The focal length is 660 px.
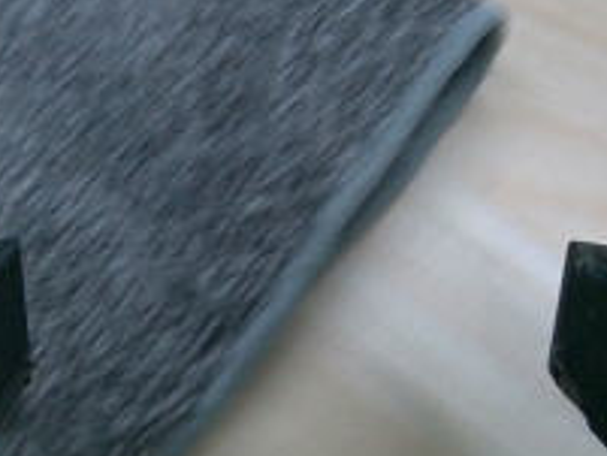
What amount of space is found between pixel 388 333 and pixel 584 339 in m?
0.047

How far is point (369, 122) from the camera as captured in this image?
0.410ft

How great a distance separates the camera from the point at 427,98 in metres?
0.128

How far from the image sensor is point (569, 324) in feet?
0.305

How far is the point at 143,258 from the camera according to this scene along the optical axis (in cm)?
11.4

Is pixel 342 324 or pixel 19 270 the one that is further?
pixel 342 324

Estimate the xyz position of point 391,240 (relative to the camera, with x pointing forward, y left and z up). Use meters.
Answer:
(0.141, -0.018, -0.003)

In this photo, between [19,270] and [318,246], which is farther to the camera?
[318,246]

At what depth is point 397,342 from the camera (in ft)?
0.430

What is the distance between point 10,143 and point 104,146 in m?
0.019

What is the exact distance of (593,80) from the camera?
16.2cm

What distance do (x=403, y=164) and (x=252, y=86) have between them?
3.9cm

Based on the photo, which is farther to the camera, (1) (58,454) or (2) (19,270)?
(1) (58,454)

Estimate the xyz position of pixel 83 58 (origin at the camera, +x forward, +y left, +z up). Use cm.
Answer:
(13.2, 4.6, 3.5)

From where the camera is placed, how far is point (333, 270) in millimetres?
137

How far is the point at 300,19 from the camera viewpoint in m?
0.136

